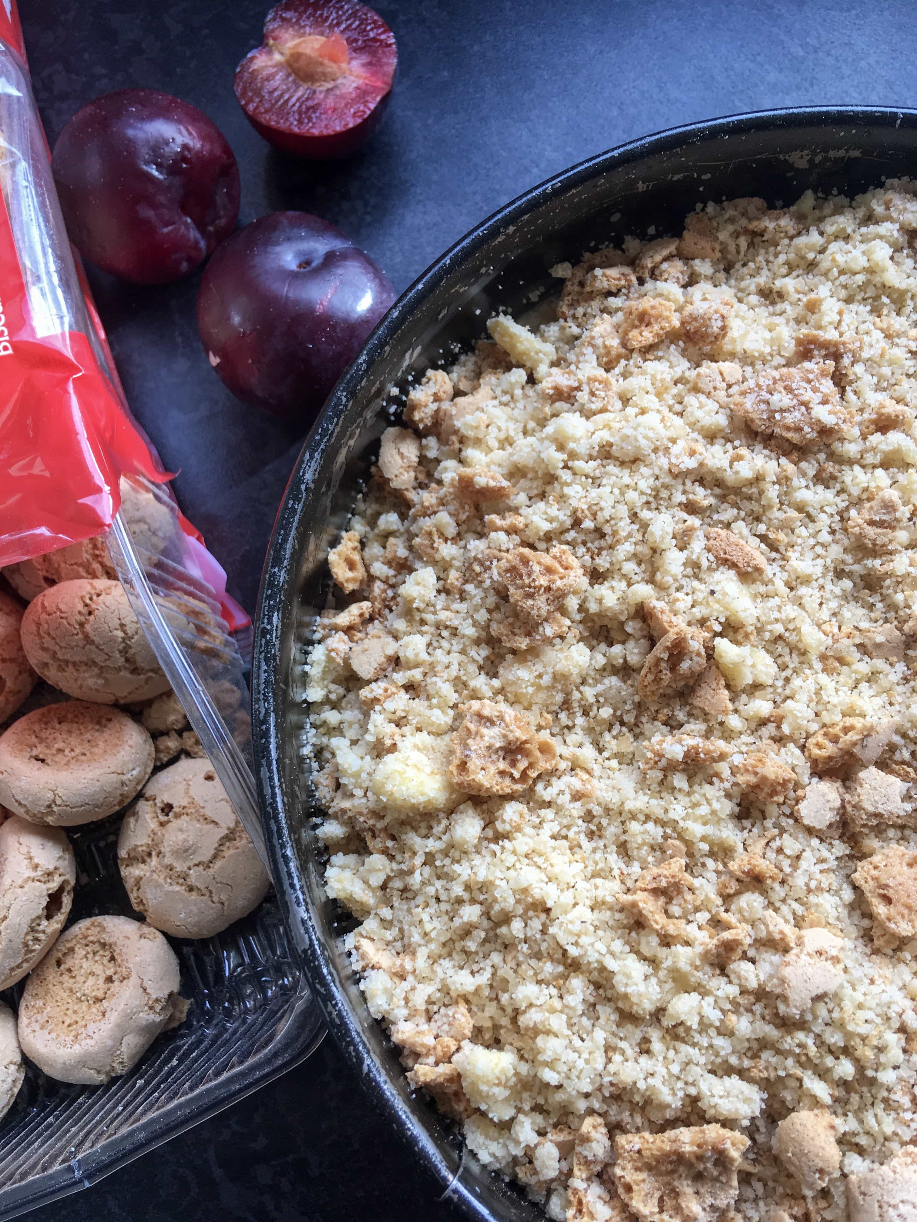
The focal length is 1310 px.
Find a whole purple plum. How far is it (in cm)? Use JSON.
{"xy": [287, 311], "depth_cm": 32.1}
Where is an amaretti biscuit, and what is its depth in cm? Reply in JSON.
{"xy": [188, 854], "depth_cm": 31.7}
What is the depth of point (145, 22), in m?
0.356
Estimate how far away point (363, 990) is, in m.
0.270
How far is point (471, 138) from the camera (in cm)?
34.9
